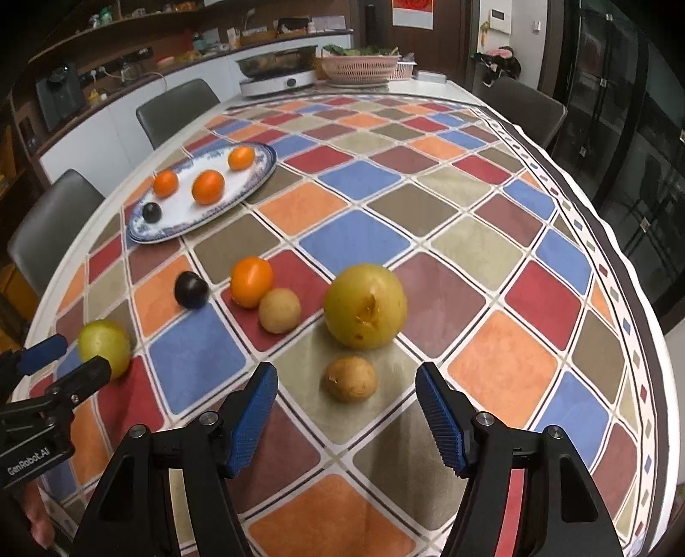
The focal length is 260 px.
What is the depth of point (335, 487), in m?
0.112
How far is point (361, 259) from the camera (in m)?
0.198
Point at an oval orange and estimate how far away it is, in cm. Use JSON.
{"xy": [253, 273], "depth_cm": 16.3}
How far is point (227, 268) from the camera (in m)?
0.201
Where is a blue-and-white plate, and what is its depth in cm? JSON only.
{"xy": [182, 215], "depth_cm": 24.9}
